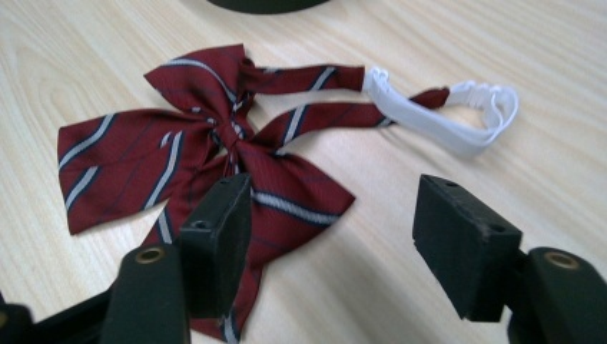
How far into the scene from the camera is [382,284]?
0.448 ft

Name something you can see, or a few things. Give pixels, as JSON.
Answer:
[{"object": "bow tie", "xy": [215, 136]}]

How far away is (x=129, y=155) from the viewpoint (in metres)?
0.169

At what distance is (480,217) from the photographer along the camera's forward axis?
7.2cm

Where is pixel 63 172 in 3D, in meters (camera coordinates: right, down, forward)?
(-0.124, 0.001, 0.160)

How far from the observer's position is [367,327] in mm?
131

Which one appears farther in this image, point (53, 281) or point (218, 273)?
point (53, 281)

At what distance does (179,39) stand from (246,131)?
97 millimetres

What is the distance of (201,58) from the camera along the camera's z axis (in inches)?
7.00

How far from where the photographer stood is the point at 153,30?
208 millimetres

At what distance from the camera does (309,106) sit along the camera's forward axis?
157mm

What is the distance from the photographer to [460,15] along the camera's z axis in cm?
19.0

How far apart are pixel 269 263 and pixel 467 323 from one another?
0.287 ft

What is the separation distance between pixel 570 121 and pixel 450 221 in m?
0.132

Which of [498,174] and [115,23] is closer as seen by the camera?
[498,174]

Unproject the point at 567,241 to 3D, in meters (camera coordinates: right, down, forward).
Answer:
(0.117, 0.031, 0.137)

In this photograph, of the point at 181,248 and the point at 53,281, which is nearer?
the point at 181,248

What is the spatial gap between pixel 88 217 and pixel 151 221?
0.031 meters
